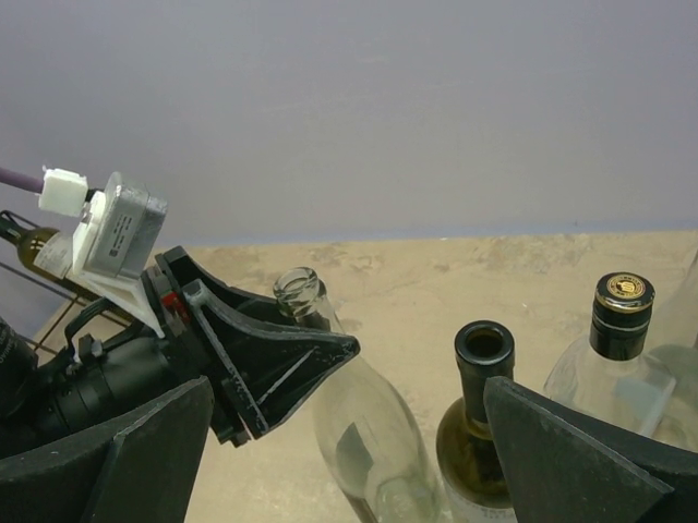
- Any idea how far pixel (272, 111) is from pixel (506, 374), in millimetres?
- Roughly 573 mm.
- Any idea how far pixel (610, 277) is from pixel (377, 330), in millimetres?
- Roughly 407 mm.
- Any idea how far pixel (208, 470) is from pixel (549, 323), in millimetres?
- Roughly 448 mm.
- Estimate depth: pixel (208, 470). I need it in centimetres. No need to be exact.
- I'd say 55 cm.
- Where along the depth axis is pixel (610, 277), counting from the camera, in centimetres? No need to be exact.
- 26 cm from the camera.
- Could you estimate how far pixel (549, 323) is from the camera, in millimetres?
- Roughly 584 mm.
